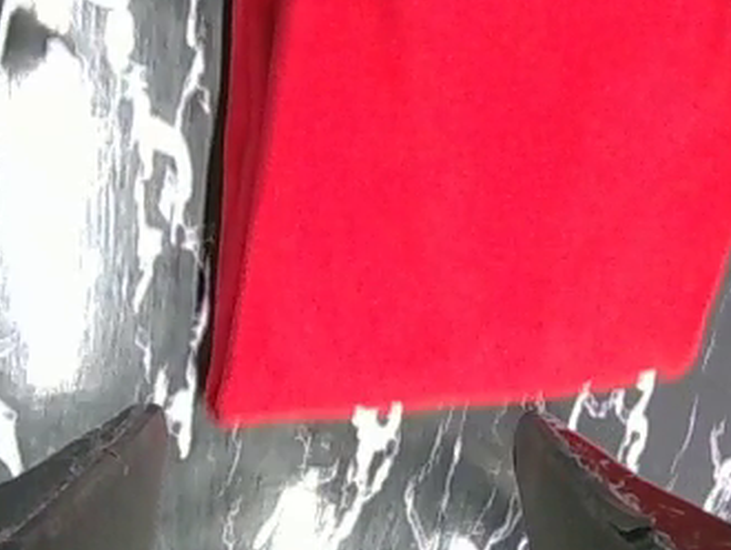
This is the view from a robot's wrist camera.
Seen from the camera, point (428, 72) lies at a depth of 0.292 m.
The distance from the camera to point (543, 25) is 0.310 m.
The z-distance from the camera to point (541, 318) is 0.368 m.
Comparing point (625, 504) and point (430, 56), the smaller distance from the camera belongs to point (625, 504).
